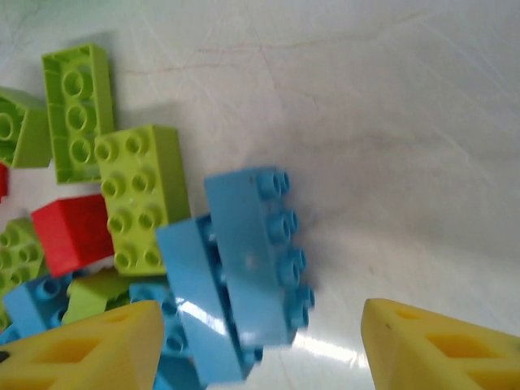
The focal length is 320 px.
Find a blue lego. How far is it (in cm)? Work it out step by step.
Position in the image: (253, 227)
Edges: (243, 170), (280, 343)
Size in the image = sqrt((280 - 243)**2 + (343 - 170)**2) = 177 px
Actual size ~ 6.1 cm
Distance from the camera = focal length * actual size / size in the image = 320 * 6.1 / 177 = 11.0 cm
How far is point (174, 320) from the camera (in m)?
0.138
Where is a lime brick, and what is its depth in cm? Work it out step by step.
Position in the image: (143, 183)
Edges: (133, 128), (158, 274)
Size in the image = sqrt((158 - 133)**2 + (274 - 128)**2) = 148 px
Actual size ~ 6.3 cm
Distance from the camera = focal length * actual size / size in the image = 320 * 6.3 / 148 = 13.6 cm
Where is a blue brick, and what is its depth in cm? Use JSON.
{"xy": [36, 304], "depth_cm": 15.0}
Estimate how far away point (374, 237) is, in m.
0.126
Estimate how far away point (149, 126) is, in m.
0.132
